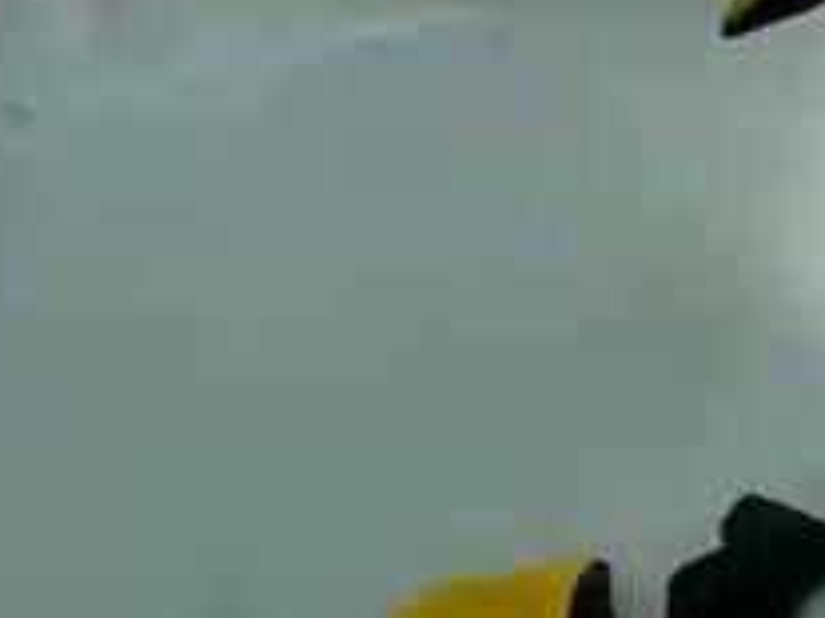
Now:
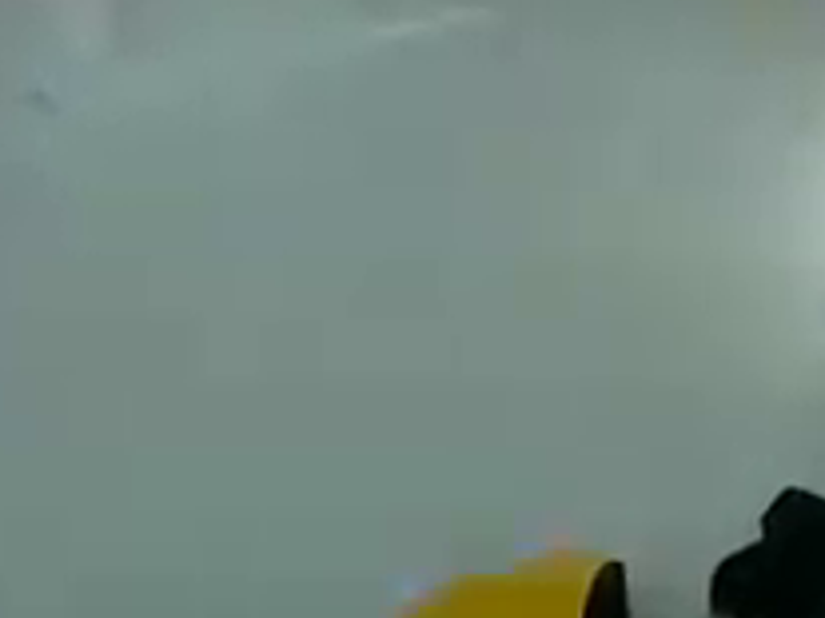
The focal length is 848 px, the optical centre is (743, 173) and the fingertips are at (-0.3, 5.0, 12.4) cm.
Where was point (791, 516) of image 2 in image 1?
[751, 523]
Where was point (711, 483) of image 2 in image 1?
[684, 487]
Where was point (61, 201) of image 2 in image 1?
[37, 208]
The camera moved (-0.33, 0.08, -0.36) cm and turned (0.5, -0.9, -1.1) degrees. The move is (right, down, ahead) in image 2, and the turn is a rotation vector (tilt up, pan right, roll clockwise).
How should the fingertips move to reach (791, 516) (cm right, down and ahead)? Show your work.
Same point in image 1: (751, 523)
Lens distortion: too large to triangulate
Estimated depth ≈ 13.6 cm
Right of the camera ≈ 0.8 cm
Down from the camera ≈ 5.8 cm
Offset = (right, down, depth) − fingertips = (0.8, 5.8, 13.6) − (-0.3, 5.0, 12.4) = (1.1, 0.8, 1.2) cm
Is that point where the fingertips would close? maybe
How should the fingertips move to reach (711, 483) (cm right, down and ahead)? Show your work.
Same point in image 1: (684, 487)
Lens distortion: too large to triangulate
Estimated depth ≈ 15.2 cm
Right of the camera ≈ -0.6 cm
Down from the camera ≈ 5.8 cm
Offset = (right, down, depth) − fingertips = (-0.6, 5.8, 15.2) − (-0.3, 5.0, 12.4) = (-0.3, 0.8, 2.8) cm
Is that point where the fingertips would close? no
